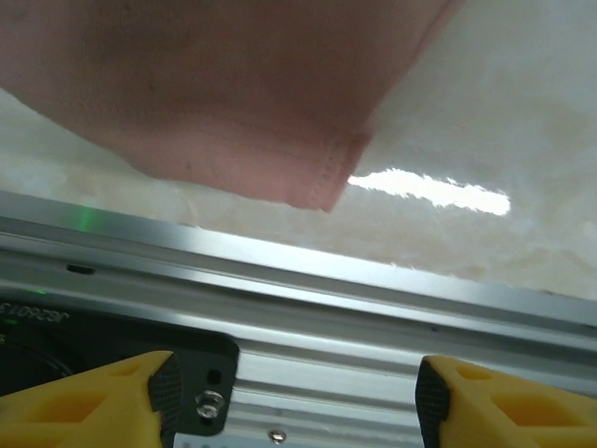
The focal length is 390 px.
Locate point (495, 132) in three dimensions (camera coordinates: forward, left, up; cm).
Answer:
(12.5, -6.3, 3.0)

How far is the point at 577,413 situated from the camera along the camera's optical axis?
6.5cm

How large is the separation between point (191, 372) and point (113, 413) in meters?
0.129

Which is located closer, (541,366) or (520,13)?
(520,13)

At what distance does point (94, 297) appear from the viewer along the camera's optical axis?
16.2cm

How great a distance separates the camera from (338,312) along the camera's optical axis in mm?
174

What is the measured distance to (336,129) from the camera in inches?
4.85

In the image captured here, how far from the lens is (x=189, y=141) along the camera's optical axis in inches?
4.97

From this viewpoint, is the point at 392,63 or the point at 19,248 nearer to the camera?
the point at 392,63

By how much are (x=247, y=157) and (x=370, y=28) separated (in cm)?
5.3

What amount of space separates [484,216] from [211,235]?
10.1cm

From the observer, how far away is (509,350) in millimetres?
183

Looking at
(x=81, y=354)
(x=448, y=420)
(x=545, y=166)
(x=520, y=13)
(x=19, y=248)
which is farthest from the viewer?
(x=81, y=354)

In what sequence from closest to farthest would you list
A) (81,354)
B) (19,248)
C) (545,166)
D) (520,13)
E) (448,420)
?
1. (448,420)
2. (520,13)
3. (545,166)
4. (19,248)
5. (81,354)

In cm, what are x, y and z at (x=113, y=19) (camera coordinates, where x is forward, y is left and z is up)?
(10.7, 5.2, 5.7)

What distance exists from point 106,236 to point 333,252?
0.288ft

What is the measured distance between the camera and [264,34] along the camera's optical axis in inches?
4.31

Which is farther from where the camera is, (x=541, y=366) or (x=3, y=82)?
(x=541, y=366)

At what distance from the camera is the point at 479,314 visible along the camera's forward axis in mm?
165

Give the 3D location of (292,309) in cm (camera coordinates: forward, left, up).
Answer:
(17.4, 0.3, -3.9)

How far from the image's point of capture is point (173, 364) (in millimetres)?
91

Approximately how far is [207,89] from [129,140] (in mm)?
32
